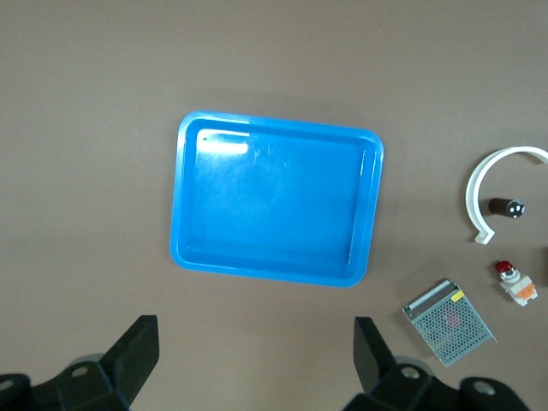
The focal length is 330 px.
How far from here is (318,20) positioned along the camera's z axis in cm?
53.6

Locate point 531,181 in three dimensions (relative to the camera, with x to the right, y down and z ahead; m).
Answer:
(0.441, -0.047, 0.570)

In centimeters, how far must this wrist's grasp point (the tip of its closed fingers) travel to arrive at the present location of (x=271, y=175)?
42.0

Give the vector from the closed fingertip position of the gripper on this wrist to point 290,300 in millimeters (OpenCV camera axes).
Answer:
(35, 103, 432)

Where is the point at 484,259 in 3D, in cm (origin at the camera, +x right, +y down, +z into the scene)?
(37.0, 8.9, 58.8)

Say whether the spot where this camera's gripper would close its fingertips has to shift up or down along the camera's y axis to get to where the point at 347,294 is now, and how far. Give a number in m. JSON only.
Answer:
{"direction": "down", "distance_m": 0.092}

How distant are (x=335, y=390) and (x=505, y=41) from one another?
0.67 m

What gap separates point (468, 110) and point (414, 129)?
0.10 metres

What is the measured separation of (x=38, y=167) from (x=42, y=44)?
0.662ft

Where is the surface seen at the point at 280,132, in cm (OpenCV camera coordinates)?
(0.6, -12.6, 54.3)

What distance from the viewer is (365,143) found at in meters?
0.54

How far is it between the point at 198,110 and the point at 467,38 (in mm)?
458

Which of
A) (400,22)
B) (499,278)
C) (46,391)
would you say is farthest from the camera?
(499,278)

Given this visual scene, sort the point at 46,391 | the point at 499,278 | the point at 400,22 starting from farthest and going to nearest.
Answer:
the point at 499,278 → the point at 400,22 → the point at 46,391

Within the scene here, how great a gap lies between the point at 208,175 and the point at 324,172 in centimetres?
19.9

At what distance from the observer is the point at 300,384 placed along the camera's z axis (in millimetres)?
617

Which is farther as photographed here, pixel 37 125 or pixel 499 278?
pixel 499 278

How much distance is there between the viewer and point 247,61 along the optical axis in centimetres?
54.4

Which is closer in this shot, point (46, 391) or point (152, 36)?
point (46, 391)

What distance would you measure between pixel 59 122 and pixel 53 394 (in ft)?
1.91

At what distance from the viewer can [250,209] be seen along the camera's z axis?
1.884 ft

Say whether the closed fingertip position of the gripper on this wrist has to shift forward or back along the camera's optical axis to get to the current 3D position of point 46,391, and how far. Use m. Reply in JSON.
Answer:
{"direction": "back", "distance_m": 0.061}

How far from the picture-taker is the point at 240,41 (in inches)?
21.27

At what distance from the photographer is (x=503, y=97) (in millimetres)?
551

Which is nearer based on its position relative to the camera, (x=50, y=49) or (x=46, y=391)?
(x=46, y=391)

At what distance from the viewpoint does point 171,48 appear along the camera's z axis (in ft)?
1.78

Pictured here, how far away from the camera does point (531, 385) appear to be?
61.9 centimetres
